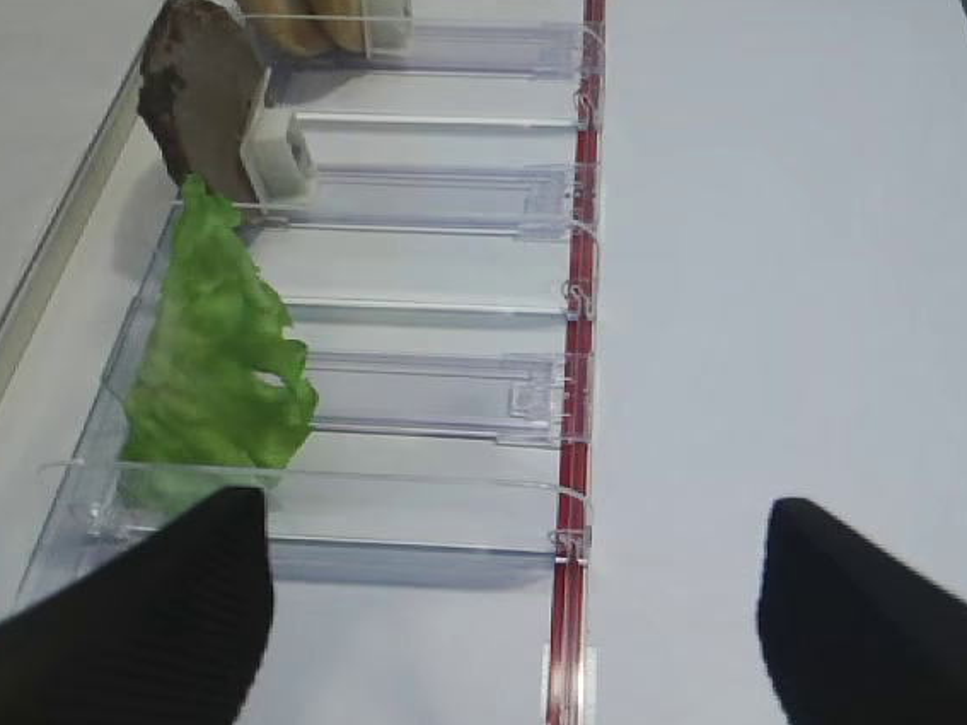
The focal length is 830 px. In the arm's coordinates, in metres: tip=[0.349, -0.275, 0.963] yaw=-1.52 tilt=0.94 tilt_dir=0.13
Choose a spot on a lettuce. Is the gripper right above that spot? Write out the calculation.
Lettuce: pixel (222, 396)
Spot straight below the gripper: (572, 722)
Gap right in the picture ≈ -0.110 m
Gap up in the picture ≈ 0.091 m
Picture right, in the arm's axes = (cos(yaw), sin(yaw)) = (cos(-1.52), sin(-1.52)) = (0.051, -0.999)
Picture up, in the arm's axes = (-sin(yaw), cos(yaw)) = (0.999, 0.051)
Move = gap right × picture right + gap up × picture up = -0.110 × (0.051, -0.999) + 0.091 × (0.999, 0.051) = (0.085, 0.115) m
Target = tip + move = (0.349, -0.275) + (0.085, 0.115) = (0.434, -0.160) m
Length of the move = √(0.085² + 0.115²) = 0.143 m
Lined up (within 0.02 m)? 0.143 ≥ 0.02, so no
